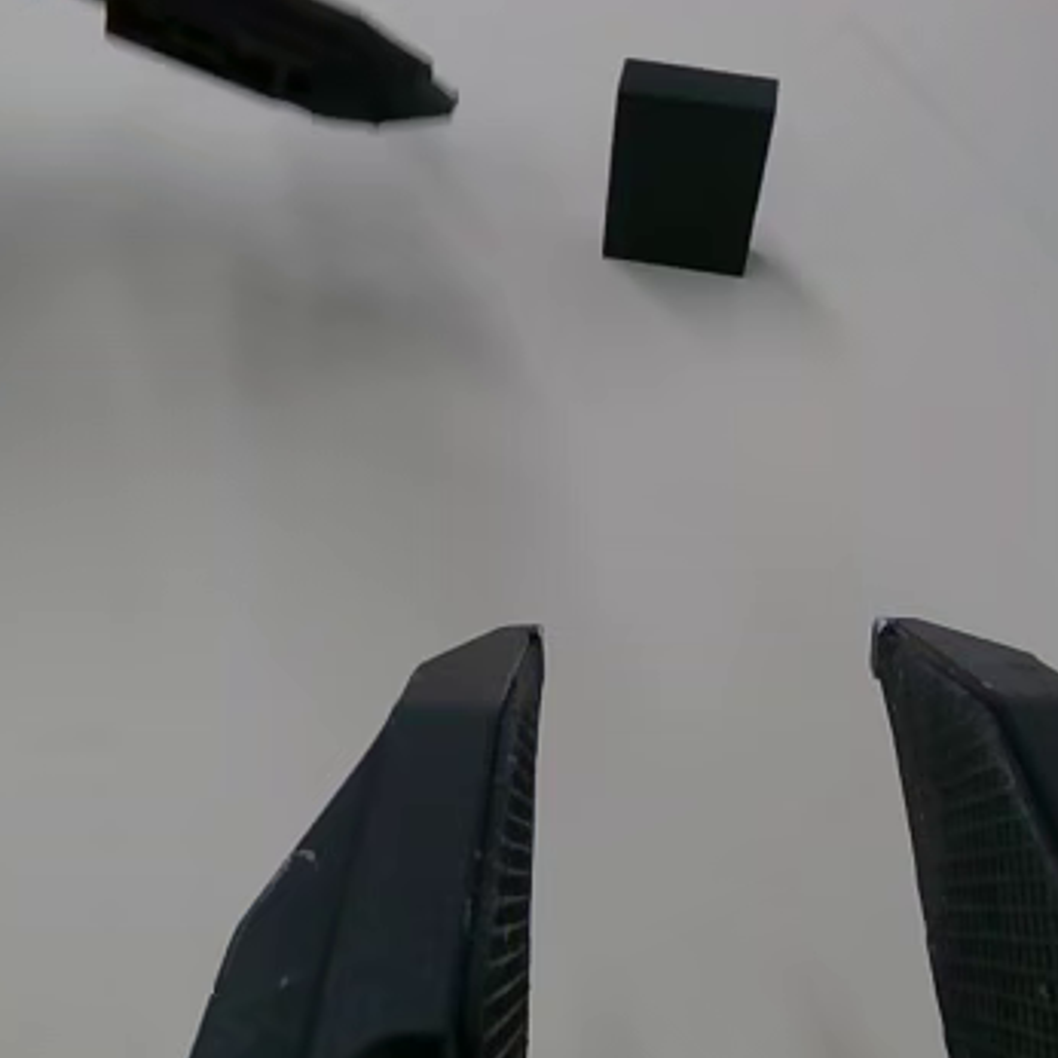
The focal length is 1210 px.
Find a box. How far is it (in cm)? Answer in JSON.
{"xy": [686, 166], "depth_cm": 33.8}
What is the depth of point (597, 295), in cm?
35.1
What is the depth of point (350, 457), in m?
0.296
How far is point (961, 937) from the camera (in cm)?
8.0
